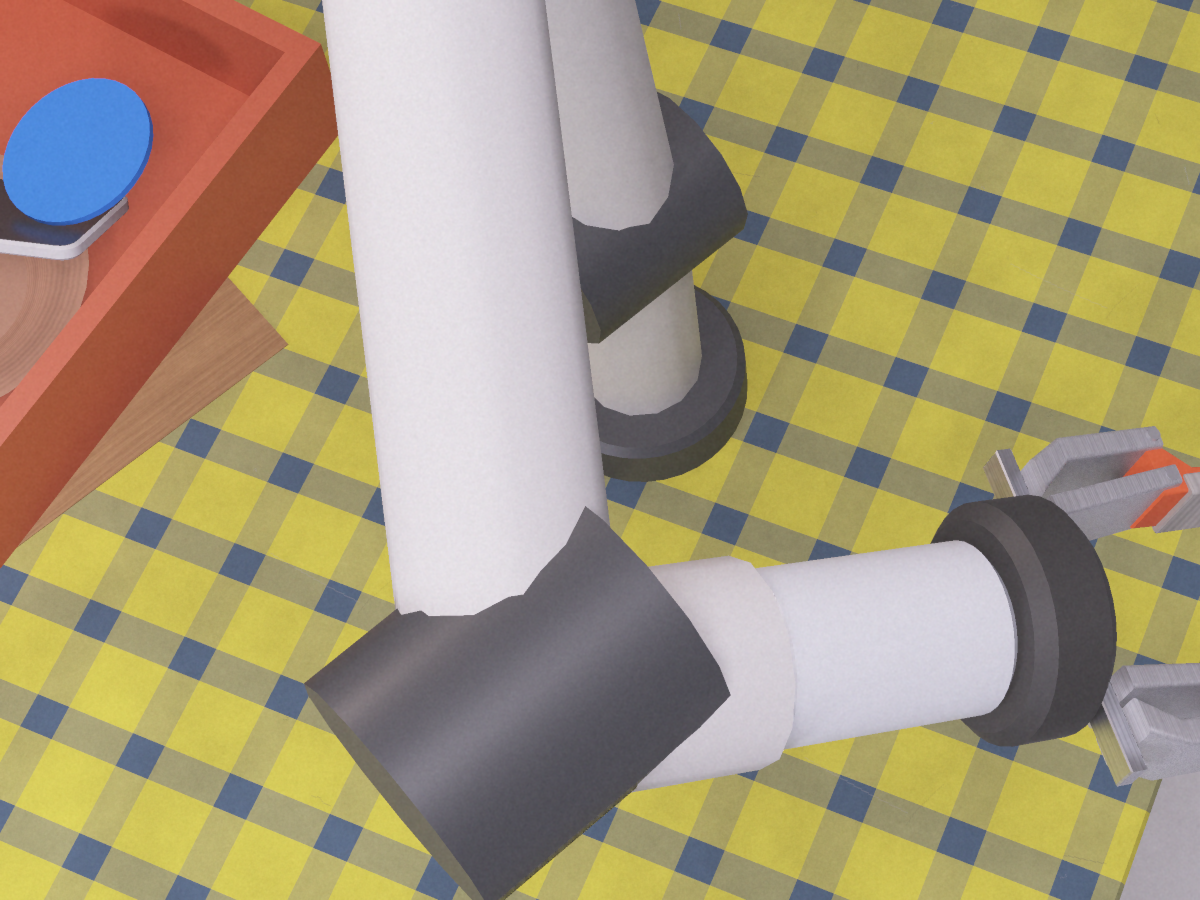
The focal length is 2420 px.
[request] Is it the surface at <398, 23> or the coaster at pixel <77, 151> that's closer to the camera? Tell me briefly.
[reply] Should be the surface at <398, 23>.
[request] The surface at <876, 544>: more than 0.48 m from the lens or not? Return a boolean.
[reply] True
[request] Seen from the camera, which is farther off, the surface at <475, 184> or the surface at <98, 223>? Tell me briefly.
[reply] The surface at <98, 223>, by depth.
